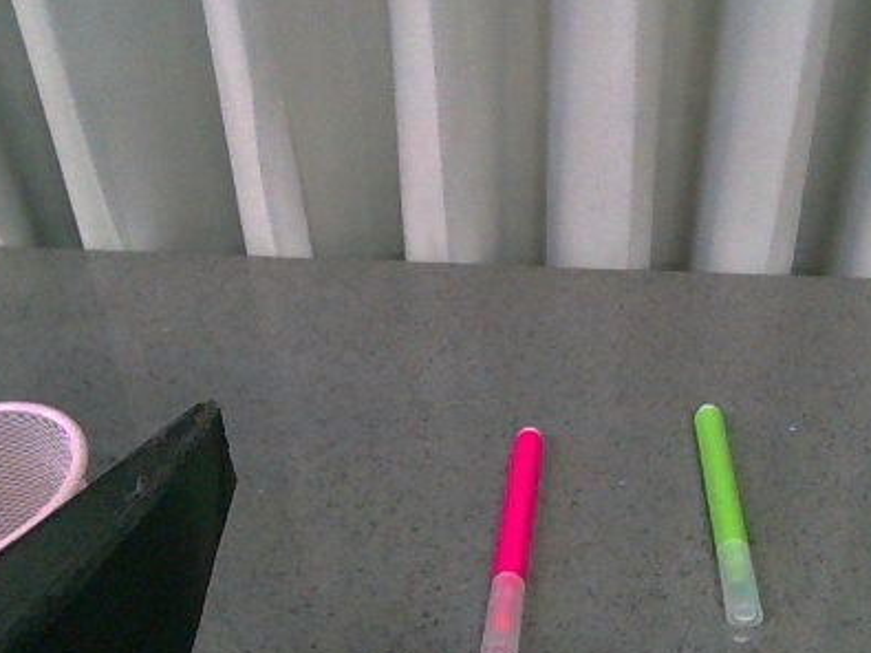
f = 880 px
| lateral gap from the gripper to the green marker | Right: 4 inches |
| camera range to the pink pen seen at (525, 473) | 18 inches |
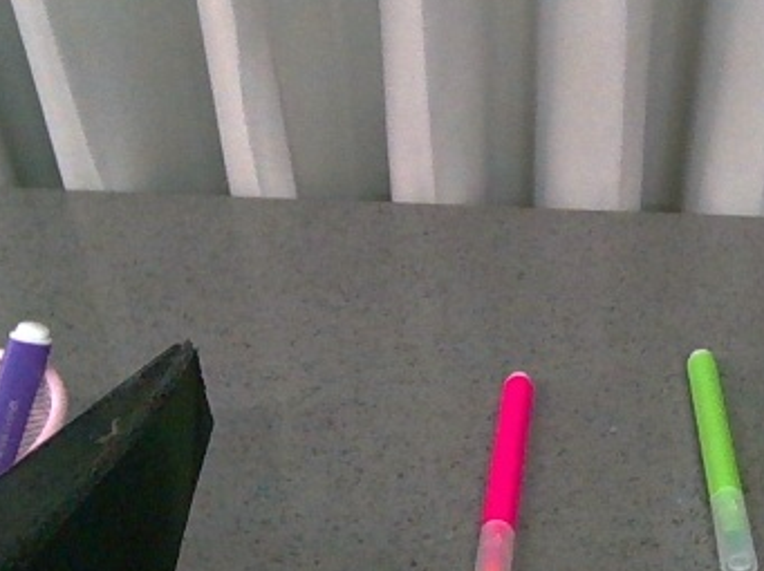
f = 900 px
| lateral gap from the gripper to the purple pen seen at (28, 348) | Left: 6 inches |
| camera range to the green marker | 17 inches |
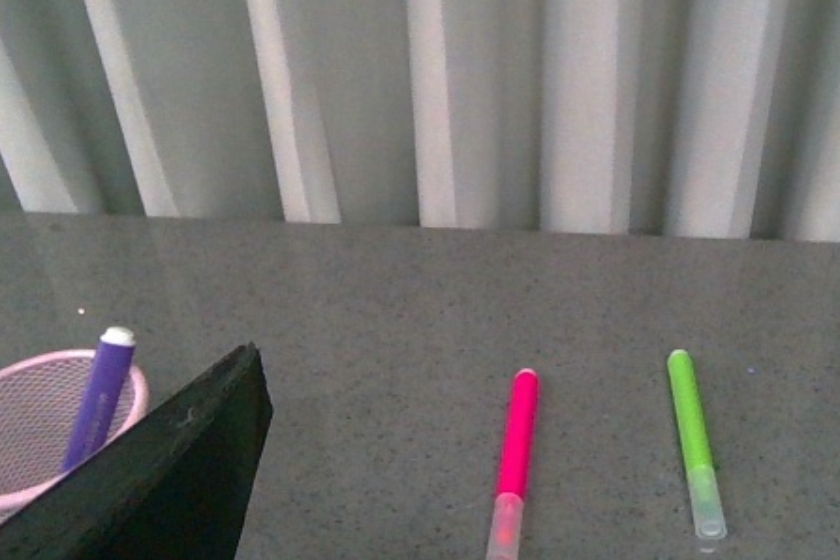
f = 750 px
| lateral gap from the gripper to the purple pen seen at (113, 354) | Left: 7 inches |
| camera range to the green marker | 17 inches |
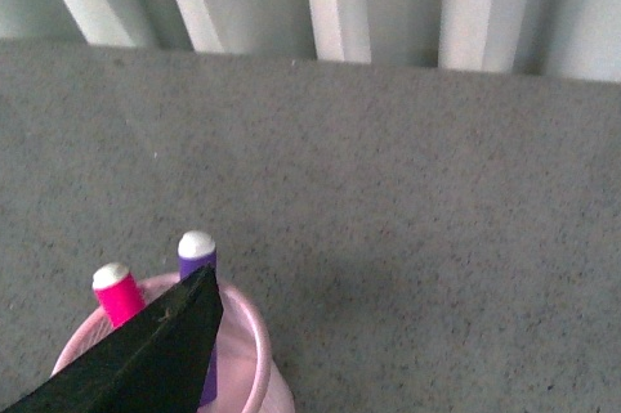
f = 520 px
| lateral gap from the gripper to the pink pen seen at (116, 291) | Left: 4 inches |
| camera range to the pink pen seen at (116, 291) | 8 inches |
